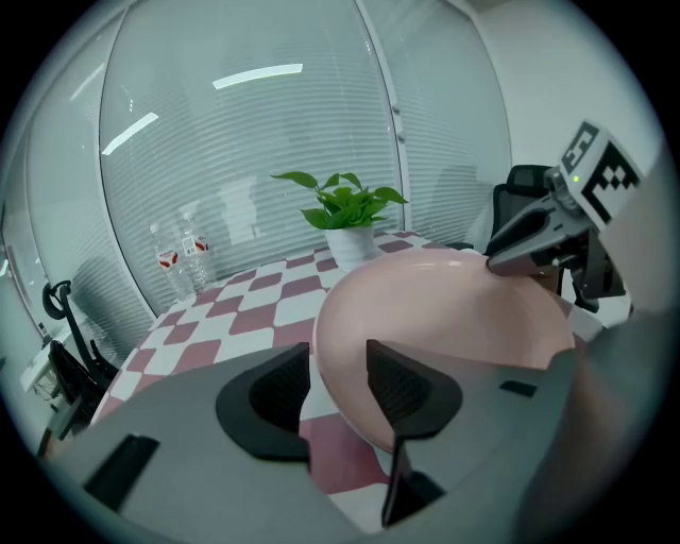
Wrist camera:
From the viewpoint of this photo, the round pale pink plate at x=446, y=319 is 13.9 centimeters away.
In this image, the depth of point x=261, y=285 is roughly 35.5 centimeters.
Looking at point x=341, y=226 and point x=268, y=240, what sits nearer the lens is point x=341, y=226.
Ranking point x=333, y=150 and point x=389, y=319 by depth, the farther comes out as point x=333, y=150.
Point x=333, y=150 and the round pale pink plate at x=446, y=319 are 52.9 centimeters apart.
Comparing how far point x=478, y=299 and point x=391, y=224 are from the camera, the farther is point x=391, y=224.
The vector from point x=391, y=224 to point x=341, y=226 has a length of 38.6 centimeters.
From point x=268, y=240 to point x=389, y=319 it is 45.6 centimeters.
